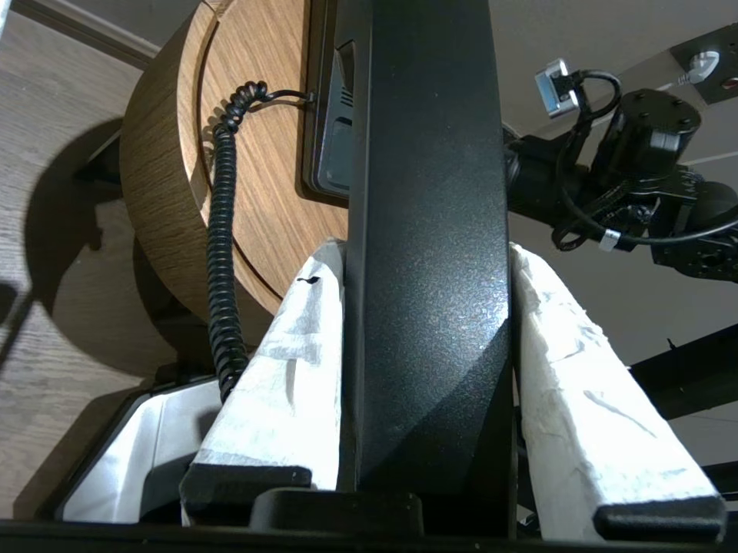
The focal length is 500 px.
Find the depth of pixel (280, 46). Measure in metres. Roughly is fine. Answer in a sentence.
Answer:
As far as I can tell, pixel (280, 46) is 0.44 meters from the camera.
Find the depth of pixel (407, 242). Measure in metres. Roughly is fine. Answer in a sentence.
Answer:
As far as I can tell, pixel (407, 242) is 0.10 meters from the camera.
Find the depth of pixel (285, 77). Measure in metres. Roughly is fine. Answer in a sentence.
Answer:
As far as I can tell, pixel (285, 77) is 0.44 meters from the camera.
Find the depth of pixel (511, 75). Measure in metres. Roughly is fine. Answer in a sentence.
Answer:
As far as I can tell, pixel (511, 75) is 0.83 meters from the camera.
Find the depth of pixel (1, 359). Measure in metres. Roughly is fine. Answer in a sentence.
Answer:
As far as I can tell, pixel (1, 359) is 0.79 meters from the camera.
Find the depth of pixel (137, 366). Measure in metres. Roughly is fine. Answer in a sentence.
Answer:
As far as I can tell, pixel (137, 366) is 0.94 meters from the camera.
